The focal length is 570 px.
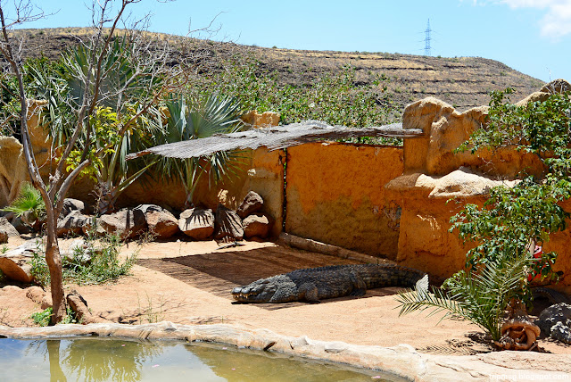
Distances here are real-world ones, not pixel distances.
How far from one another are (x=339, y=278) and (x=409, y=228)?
1.13 m

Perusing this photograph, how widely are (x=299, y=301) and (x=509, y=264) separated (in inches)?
106

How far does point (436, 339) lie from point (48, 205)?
3.74 m

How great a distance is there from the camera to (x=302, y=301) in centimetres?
660

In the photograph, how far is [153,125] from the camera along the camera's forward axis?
11.1 m

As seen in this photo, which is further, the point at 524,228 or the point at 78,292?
the point at 78,292

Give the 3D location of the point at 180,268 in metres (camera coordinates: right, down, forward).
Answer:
(-1.54, 1.14, 8.39)

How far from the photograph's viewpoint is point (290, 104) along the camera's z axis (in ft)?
48.1

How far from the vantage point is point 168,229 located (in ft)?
35.2

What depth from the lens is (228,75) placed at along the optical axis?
47.6ft

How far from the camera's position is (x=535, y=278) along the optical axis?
562 cm

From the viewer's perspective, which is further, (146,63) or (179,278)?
(179,278)

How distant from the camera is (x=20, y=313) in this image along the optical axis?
5938 mm

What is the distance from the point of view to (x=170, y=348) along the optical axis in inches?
185

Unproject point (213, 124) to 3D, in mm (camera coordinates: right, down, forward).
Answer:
(-1441, -1334, 11445)

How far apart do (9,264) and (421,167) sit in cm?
527

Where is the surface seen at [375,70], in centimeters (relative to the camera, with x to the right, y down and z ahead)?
(659, -888, 4191)

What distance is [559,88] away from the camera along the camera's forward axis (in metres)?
5.66

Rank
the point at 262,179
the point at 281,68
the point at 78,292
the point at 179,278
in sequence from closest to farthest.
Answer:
the point at 78,292, the point at 179,278, the point at 262,179, the point at 281,68

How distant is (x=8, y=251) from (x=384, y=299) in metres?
4.87

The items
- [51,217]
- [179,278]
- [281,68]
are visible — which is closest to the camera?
[51,217]

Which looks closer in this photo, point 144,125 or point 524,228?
point 524,228

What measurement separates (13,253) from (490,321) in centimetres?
566
